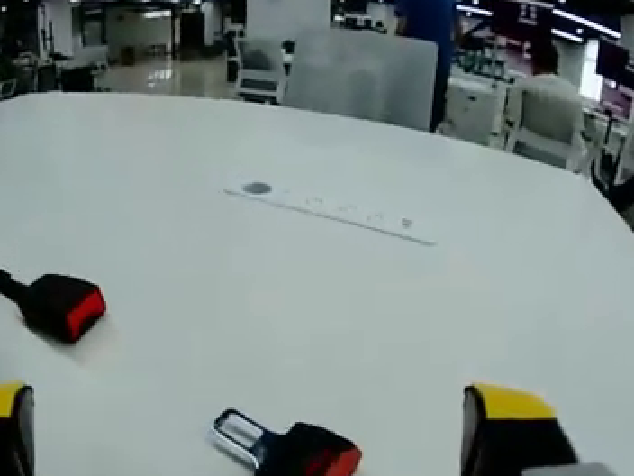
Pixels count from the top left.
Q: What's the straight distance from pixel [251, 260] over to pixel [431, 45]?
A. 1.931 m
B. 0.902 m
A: B
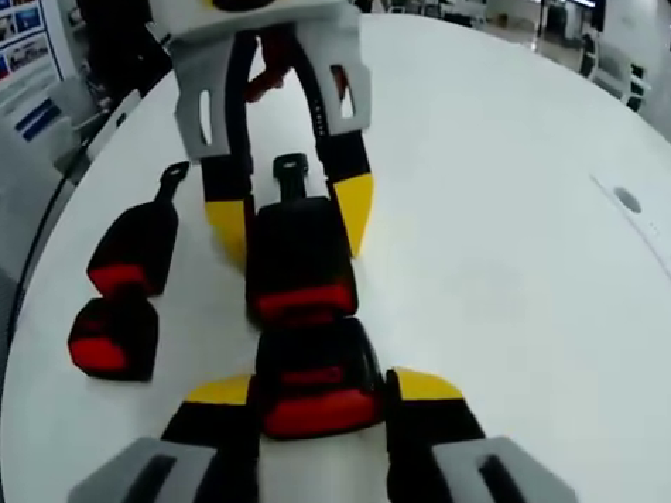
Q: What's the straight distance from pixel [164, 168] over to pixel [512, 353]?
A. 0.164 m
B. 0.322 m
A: B
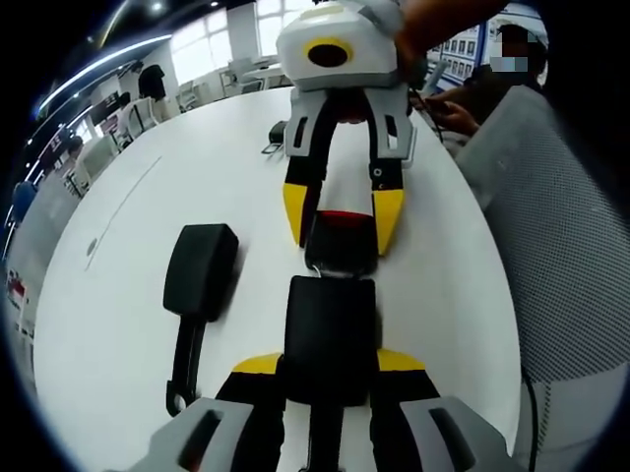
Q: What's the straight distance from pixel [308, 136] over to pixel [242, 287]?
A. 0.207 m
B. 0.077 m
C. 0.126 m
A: C
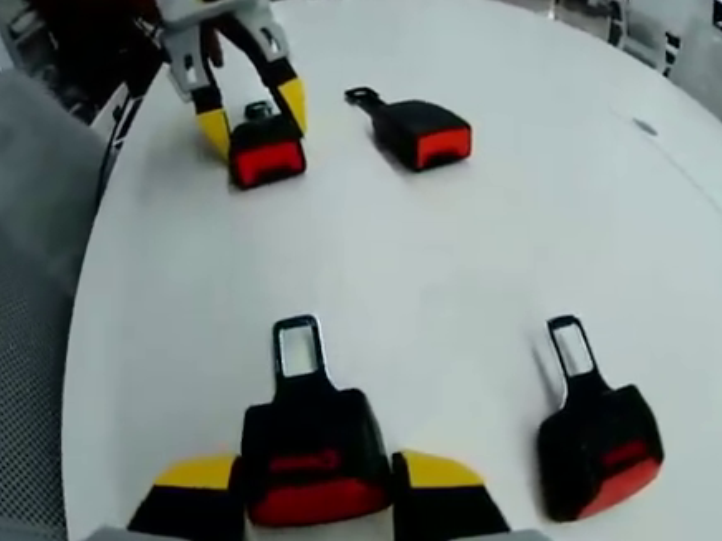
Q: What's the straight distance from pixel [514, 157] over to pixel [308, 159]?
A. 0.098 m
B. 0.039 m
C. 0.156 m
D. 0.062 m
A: C
